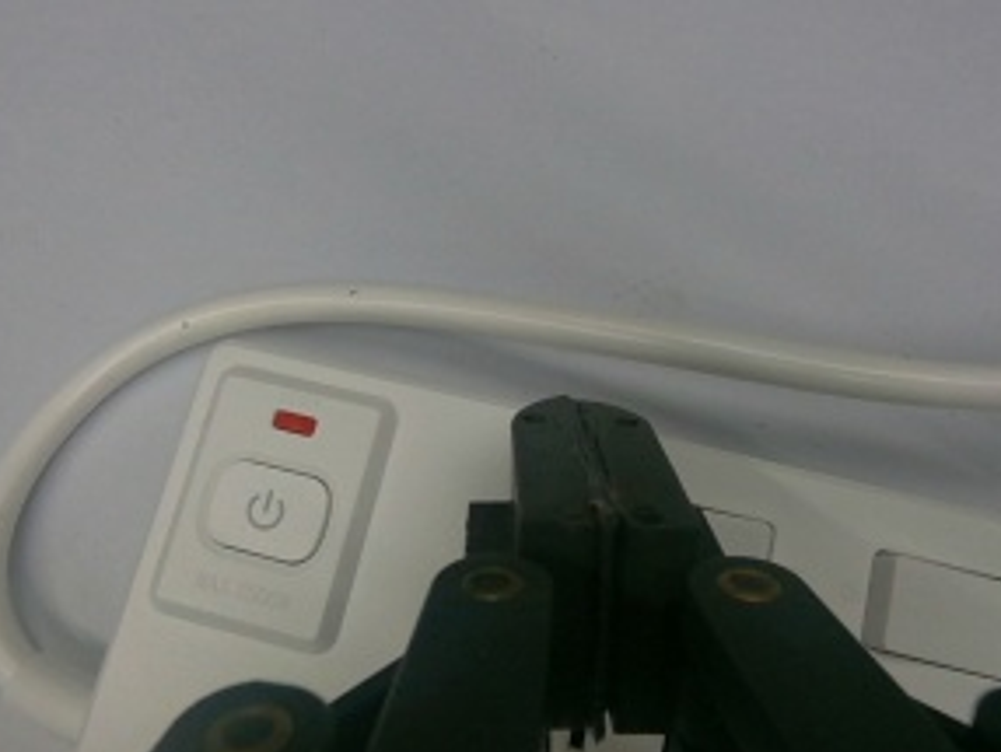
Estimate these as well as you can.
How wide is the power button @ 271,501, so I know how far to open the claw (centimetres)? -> approx. 1.8 cm
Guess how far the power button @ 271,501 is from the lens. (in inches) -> approx. 4.4 in
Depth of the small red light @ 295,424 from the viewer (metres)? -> approx. 0.114 m
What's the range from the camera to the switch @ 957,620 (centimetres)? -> approx. 10.3 cm
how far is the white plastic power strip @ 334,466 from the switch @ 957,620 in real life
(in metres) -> approx. 0.090 m
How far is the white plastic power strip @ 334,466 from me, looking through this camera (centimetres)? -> approx. 11.3 cm
